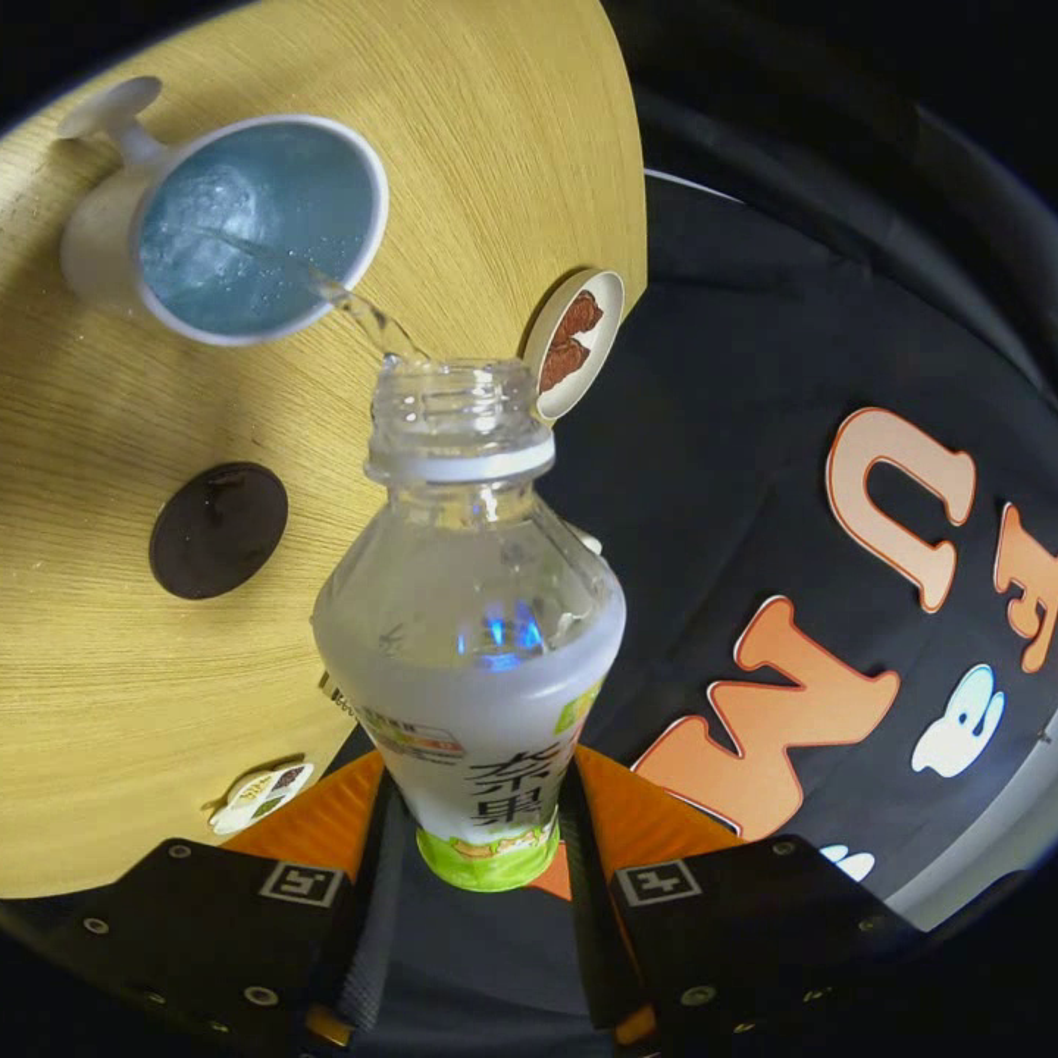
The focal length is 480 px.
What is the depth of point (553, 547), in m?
0.084
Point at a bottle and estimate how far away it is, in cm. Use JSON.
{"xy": [469, 600], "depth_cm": 7.7}
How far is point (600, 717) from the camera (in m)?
0.590
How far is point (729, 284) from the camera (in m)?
0.656
